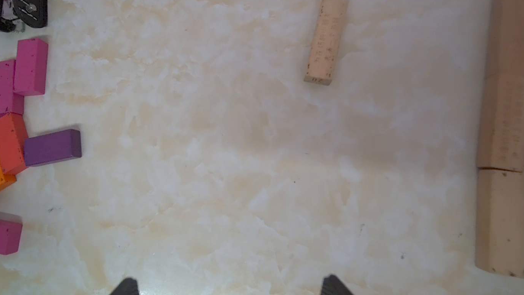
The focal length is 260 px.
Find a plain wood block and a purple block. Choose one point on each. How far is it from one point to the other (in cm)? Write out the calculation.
Plain wood block: at (501, 238), depth ≈ 20.1 cm
Purple block: at (54, 147), depth ≈ 27.9 cm
Offset across the image ≈ 40.9 cm
Depth offset = 27.9 − 20.1 = 7.8 cm
Straight-line distance = √(offset across the image² + depth offset²) = √(40.9² + 7.8²) = 41.6 cm
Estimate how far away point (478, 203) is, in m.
0.216
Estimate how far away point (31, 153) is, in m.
0.282
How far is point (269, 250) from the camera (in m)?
0.242
